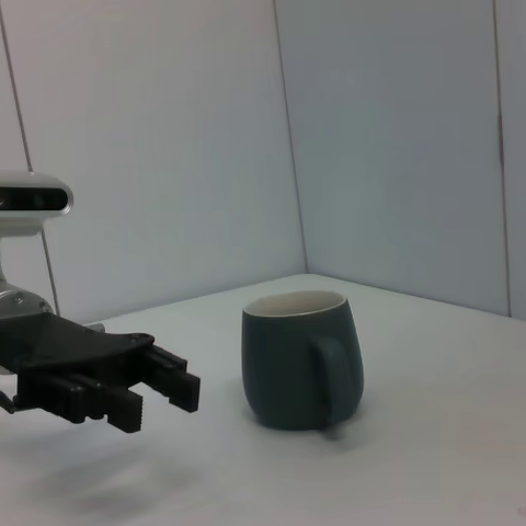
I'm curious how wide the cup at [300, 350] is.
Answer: 9 centimeters
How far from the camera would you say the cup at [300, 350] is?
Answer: 48 centimeters
